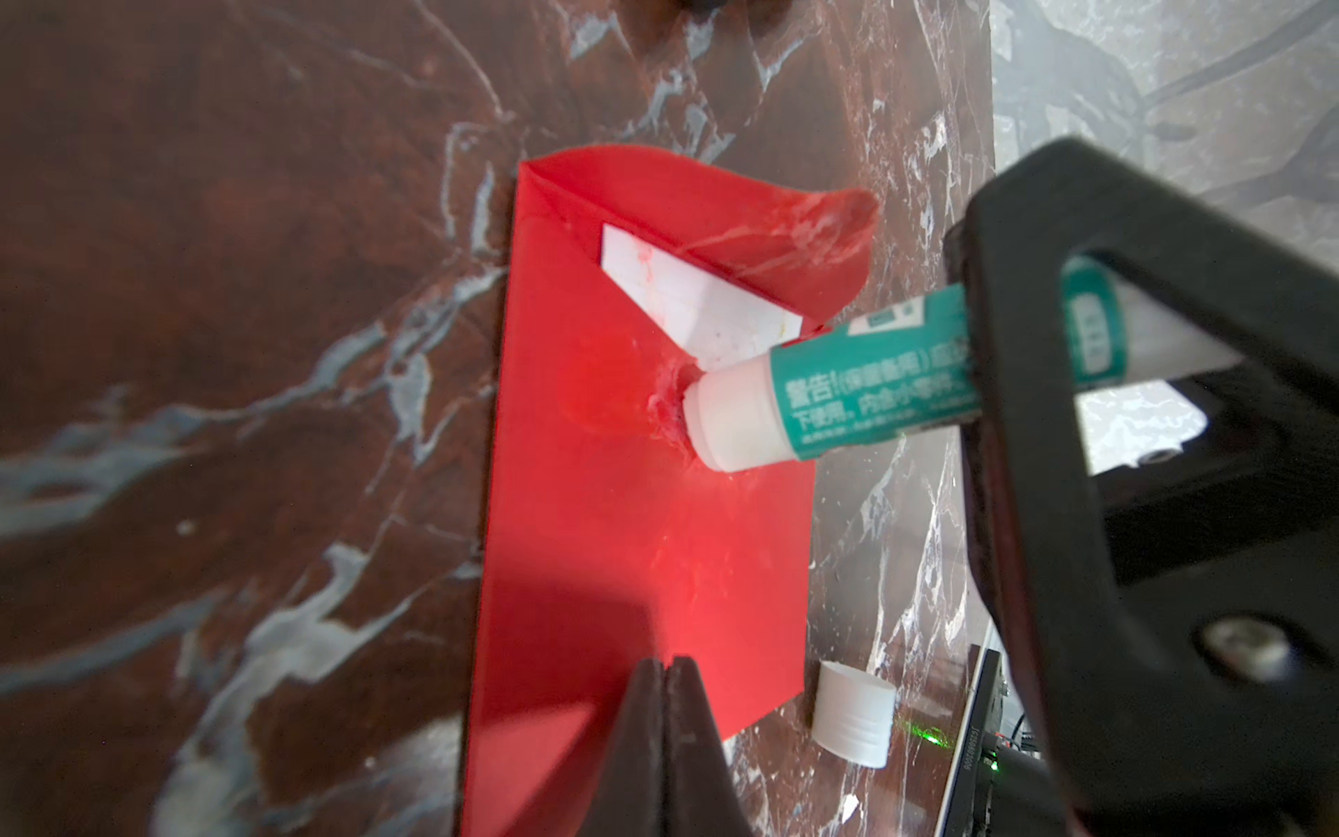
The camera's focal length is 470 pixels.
Q1. width check, the white cap near (858, 702) vs 1 cm: is it wider
A1. Yes.

Q2. Which of the white cap near (858, 702) and the red envelope is at the greater distance from the camera?
A2. white cap

Q3. Any idea how far the white cap near (858, 702) is from the red envelope near (648, 556), in cm? Round it.
A3. 10

Q4. Can you tell how far the glue stick is from the camera, in cm? Round it.
A4. 8

